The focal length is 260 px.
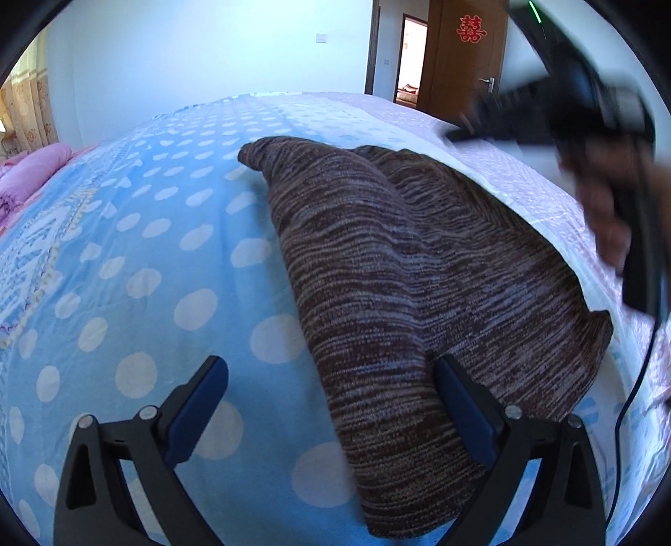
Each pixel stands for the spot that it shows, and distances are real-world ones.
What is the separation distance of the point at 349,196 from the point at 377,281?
0.05 m

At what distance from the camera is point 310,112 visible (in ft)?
1.68

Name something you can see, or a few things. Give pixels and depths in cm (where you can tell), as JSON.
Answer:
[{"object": "brown knit garment", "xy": [399, 273], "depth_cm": 12.3}, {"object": "brown door", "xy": [461, 55]}, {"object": "dotted blue bedspread", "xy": [147, 252], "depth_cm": 17.2}]

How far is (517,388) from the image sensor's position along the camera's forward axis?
10.0cm

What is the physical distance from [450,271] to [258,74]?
2108mm

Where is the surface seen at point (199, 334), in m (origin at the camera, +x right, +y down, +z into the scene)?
(-0.071, 0.026, 0.128)

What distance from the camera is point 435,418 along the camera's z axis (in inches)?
3.29

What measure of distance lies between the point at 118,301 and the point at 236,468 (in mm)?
140

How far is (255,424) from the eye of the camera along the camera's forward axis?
0.10 metres

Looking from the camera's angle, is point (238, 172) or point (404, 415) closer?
point (404, 415)

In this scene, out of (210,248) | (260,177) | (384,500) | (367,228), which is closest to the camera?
(384,500)

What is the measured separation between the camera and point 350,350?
0.10 meters

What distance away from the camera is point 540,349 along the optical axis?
113 millimetres

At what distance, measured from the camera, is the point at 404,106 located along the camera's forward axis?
0.79 meters

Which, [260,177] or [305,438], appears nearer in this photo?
[305,438]

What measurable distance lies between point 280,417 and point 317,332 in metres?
0.04

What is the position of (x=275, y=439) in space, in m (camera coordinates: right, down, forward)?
(-0.023, 0.067, 0.096)

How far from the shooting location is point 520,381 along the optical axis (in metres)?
0.10
